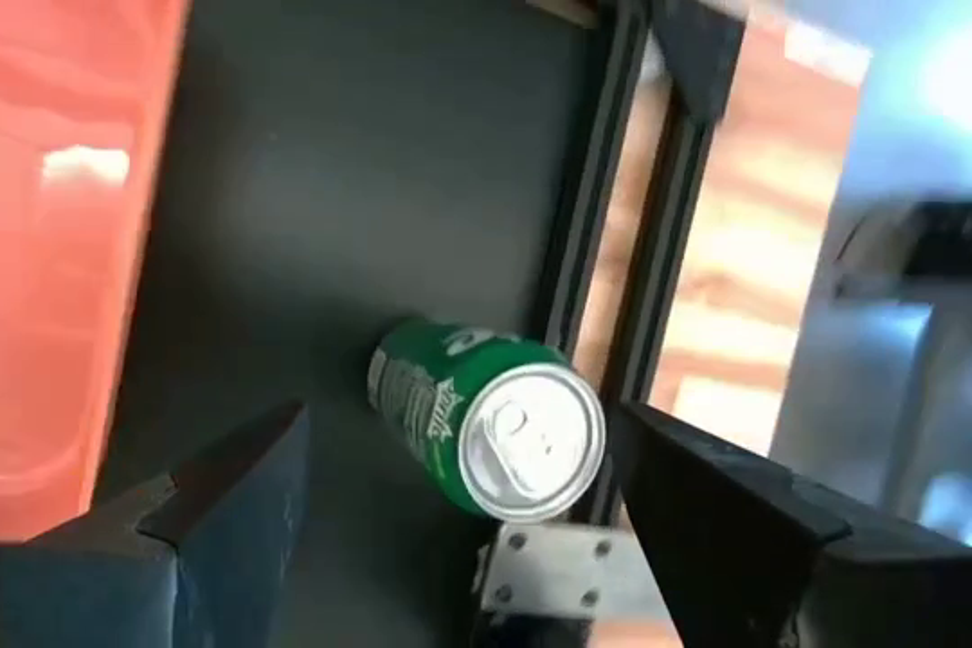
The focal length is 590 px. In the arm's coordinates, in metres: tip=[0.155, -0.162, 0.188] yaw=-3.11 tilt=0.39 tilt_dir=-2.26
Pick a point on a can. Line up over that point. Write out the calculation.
Can: at (494, 411)
Where the gripper would land: (327, 337)
Error right in the picture ≈ 0.037 m
Error up in the picture ≈ -0.014 m
Picture right, in the arm's axes = (cos(yaw), sin(yaw)) = (cos(-3.11), sin(-3.11)) = (-1.000, -0.032)
Picture up, in the arm's axes = (-sin(yaw), cos(yaw)) = (0.032, -1.000)
Move = error right × picture right + error up × picture up = 0.037 × (-1.000, -0.032) + (-0.014) × (0.032, -1.000) = (-0.037, 0.013) m
New position = tip + move = (0.155, -0.162) + (-0.037, 0.013) = (0.118, -0.149) m
Distance to move = √((-0.037)² + 0.013²) = 0.039 m
Already lined up (within 0.02 m)? 0.039 ≥ 0.02, so no
